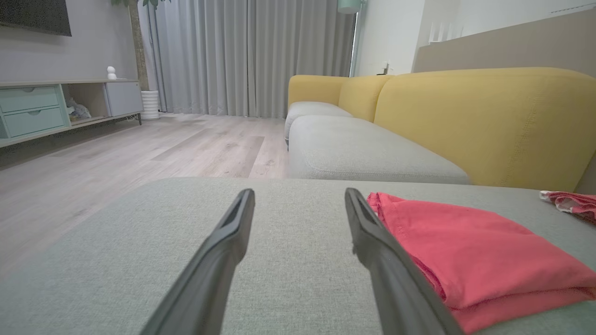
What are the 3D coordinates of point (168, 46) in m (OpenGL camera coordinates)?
(-1.869, 1.900, -3.218)

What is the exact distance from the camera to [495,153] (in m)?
0.681

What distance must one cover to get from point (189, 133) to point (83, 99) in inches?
38.36

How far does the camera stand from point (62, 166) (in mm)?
1373

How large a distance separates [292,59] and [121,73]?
222.6 cm

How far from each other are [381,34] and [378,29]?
0.378ft

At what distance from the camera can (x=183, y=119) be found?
9.979ft

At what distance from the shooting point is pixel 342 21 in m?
3.234

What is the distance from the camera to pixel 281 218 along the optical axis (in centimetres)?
32.7

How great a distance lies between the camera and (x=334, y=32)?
3279 mm

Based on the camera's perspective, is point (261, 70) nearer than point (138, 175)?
No

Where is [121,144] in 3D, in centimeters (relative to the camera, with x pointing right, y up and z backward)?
(-148.2, 27.9, -186.8)

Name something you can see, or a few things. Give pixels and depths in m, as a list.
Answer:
- yellow backrest [489,120]: 0.707 m
- TV cabinet [47,106]: 1.487 m
- garment [475,260]: 0.224 m

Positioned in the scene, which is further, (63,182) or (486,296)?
(63,182)

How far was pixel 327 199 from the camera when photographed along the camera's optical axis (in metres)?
0.391

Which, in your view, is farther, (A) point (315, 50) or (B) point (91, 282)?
(A) point (315, 50)

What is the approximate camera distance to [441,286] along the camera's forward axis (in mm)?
195

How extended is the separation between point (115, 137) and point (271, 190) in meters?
2.327
